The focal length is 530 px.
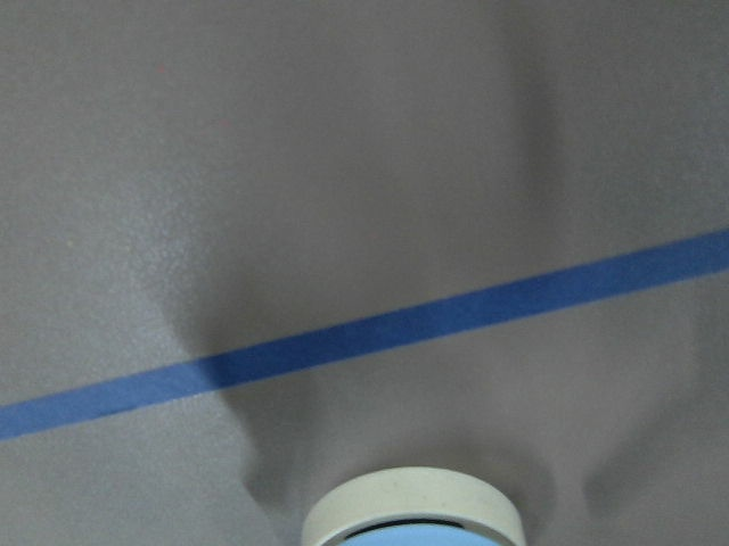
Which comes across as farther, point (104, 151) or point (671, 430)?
point (671, 430)

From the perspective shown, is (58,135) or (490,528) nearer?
(58,135)

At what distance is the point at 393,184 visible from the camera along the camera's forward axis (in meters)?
0.11

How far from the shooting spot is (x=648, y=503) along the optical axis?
0.528 ft

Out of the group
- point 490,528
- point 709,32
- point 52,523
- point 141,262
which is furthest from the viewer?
point 52,523

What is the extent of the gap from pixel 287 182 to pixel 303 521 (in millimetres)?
108

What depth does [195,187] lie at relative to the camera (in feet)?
0.36

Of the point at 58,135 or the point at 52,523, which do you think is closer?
the point at 58,135

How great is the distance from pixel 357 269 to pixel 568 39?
62 millimetres

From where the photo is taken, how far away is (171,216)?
112 millimetres

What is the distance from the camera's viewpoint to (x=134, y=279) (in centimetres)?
11.9

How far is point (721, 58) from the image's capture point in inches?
3.86

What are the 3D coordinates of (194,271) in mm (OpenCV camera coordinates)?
(-38, -1, 118)

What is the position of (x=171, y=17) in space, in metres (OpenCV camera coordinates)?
(-0.034, -0.046, 0.093)

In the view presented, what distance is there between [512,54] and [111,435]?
0.14 m

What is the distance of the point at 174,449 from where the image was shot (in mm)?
146

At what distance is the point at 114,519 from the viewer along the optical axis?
0.525 feet

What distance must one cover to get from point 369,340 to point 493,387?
0.04 meters

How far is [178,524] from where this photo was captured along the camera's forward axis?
0.16 m

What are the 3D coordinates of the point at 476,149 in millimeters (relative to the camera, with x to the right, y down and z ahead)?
(23, -25, 107)

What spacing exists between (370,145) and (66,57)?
5.8cm

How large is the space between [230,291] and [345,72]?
0.06 metres

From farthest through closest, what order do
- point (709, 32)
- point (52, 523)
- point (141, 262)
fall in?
point (52, 523) → point (141, 262) → point (709, 32)
